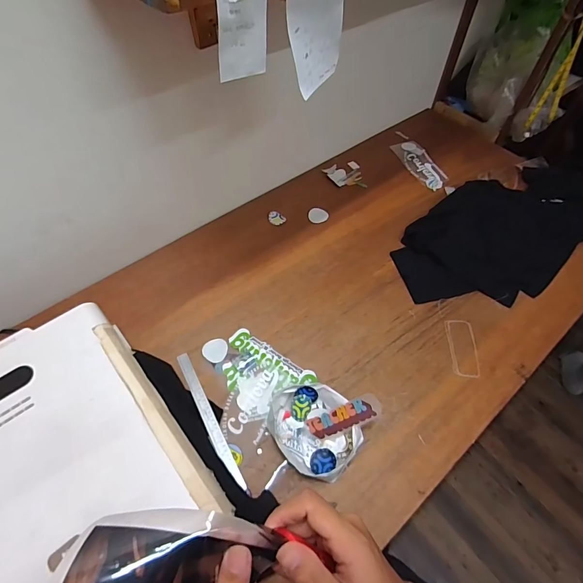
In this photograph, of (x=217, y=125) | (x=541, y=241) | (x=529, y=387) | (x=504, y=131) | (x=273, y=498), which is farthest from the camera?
(x=529, y=387)

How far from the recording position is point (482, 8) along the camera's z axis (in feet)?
4.149

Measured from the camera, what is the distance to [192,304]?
95.8cm

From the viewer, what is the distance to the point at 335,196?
118.1 centimetres

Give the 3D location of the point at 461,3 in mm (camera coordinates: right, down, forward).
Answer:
(581, -985, 1224)

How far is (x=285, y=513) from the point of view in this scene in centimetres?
25.1

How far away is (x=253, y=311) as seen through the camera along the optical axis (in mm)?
940

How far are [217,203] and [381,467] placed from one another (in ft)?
2.823

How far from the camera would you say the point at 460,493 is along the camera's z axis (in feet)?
4.636

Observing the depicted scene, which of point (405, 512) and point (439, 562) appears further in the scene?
point (439, 562)

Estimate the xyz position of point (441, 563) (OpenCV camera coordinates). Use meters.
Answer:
(0.542, 0.982, 1.292)

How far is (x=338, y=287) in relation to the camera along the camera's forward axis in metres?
0.988

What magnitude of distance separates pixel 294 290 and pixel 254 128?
502mm

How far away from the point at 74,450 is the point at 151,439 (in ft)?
0.387

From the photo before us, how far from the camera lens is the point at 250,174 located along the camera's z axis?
1.132 meters

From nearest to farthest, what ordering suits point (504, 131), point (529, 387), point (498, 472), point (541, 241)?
1. point (541, 241)
2. point (504, 131)
3. point (498, 472)
4. point (529, 387)

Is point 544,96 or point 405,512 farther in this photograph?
point 544,96

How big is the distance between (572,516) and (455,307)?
1.151 meters

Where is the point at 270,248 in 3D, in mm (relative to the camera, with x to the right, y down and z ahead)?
(-62, -126, 1055)

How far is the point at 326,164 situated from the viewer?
1.270 metres

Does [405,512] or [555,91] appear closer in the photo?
[405,512]

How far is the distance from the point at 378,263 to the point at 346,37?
0.760 m

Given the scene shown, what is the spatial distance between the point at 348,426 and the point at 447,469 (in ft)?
0.724
